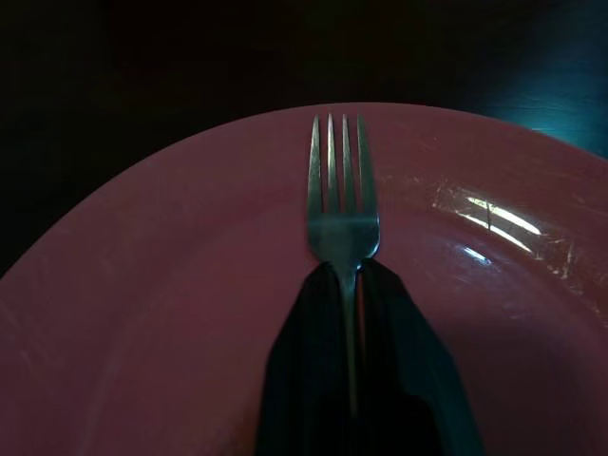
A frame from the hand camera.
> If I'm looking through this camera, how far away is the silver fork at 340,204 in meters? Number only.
0.128
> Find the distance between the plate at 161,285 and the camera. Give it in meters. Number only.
0.118
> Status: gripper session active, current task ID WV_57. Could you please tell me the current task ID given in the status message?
The current task ID is WV_57.
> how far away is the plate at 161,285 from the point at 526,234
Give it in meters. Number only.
0.116
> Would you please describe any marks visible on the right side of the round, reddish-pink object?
There are bright, streaky reflections of light on its glossy surface.
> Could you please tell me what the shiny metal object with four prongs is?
A fork
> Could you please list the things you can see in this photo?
I can see a fork on a reddish-pink plate, a dark surface behind it, and the dark gripper fingers.
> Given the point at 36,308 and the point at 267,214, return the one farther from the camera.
point at 267,214
